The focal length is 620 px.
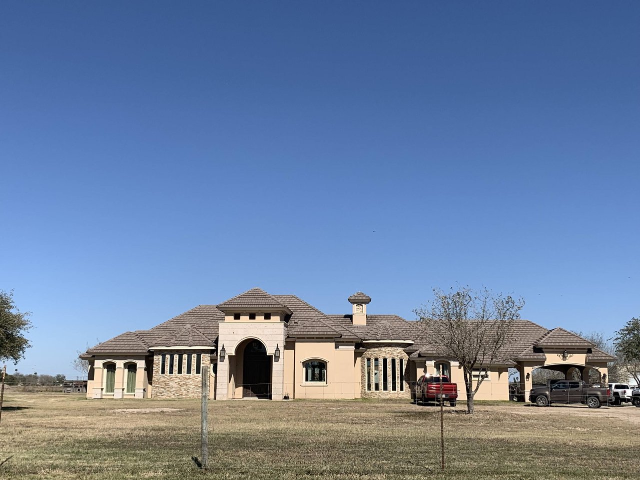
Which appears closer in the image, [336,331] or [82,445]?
[82,445]

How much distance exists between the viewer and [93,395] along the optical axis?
46753 millimetres

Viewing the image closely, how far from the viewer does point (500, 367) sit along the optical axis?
152 ft

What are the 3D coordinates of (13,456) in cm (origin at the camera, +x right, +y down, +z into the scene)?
(-700, 495, 1411)

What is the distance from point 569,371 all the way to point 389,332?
16.9 m

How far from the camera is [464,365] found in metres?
31.7

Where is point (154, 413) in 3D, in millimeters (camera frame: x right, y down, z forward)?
(-7916, 8310, 29641)

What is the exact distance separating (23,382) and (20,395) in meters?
25.1

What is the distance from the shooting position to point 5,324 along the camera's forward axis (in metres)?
30.4

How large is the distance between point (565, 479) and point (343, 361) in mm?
34464

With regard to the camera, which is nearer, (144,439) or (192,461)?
(192,461)

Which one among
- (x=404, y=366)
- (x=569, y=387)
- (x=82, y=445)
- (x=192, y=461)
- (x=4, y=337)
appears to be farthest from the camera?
(x=404, y=366)

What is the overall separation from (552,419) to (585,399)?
46.7 ft

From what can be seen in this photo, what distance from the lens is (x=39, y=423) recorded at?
23.1 metres

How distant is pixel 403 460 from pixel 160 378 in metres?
34.9

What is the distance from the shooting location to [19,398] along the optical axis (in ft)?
152

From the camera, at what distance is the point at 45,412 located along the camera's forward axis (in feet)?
99.5

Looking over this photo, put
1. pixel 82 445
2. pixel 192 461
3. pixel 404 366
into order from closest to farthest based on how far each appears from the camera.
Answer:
pixel 192 461, pixel 82 445, pixel 404 366

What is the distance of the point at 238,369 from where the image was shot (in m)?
47.9

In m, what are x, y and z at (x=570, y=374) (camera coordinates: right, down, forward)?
(21.28, 11.42, 52.58)

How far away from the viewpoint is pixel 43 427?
69.6 feet

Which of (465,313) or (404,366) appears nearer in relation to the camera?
(465,313)

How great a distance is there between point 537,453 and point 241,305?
104ft
